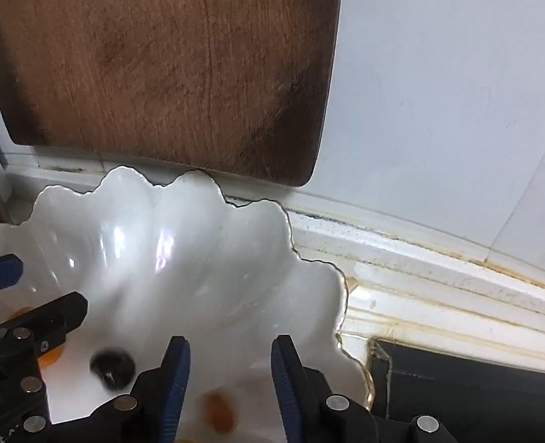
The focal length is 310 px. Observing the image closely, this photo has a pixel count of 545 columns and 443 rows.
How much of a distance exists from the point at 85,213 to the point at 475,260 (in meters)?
0.314

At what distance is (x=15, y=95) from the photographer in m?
0.169

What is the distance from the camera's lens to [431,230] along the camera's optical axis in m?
0.212

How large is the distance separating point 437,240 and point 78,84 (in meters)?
0.274

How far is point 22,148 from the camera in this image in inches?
10.20

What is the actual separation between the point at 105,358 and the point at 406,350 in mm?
216

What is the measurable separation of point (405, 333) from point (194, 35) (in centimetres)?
23.8

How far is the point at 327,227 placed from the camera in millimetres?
230

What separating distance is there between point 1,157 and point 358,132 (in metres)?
0.392

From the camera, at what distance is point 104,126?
0.178 meters

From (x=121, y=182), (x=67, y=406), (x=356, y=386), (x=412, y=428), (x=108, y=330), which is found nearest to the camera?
(x=412, y=428)

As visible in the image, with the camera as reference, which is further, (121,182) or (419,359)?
(121,182)

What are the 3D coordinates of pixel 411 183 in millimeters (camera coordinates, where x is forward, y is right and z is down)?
(193, 93, -27)

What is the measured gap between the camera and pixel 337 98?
0.169 m

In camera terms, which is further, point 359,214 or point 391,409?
point 359,214

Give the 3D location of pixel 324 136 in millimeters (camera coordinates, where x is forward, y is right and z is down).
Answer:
(189, 33, -53)

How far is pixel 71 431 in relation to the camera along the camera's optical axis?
5.2 cm

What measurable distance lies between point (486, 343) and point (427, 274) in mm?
90

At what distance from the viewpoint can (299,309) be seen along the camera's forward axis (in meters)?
0.178

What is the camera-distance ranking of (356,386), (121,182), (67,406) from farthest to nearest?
(121,182) → (67,406) → (356,386)

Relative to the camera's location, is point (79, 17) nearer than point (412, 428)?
No

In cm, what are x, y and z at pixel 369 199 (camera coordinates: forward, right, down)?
(21.2, 6.8, -1.6)

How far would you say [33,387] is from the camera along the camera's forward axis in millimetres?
60
